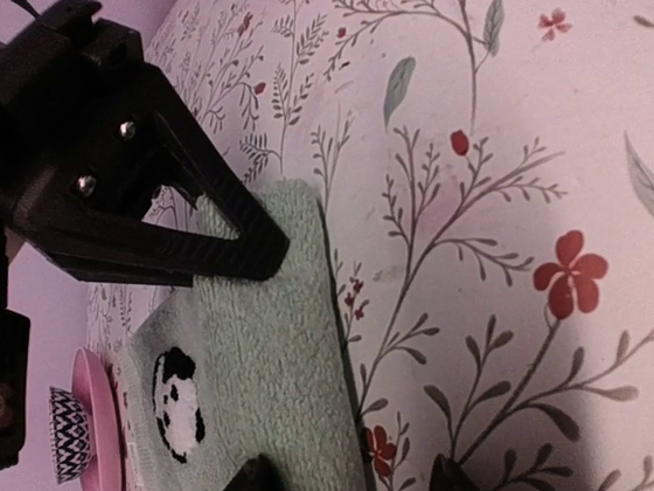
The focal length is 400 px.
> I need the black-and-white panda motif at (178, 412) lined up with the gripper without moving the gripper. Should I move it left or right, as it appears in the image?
Right
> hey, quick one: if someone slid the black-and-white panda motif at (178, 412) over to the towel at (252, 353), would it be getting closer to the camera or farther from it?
Closer
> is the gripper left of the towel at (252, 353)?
No
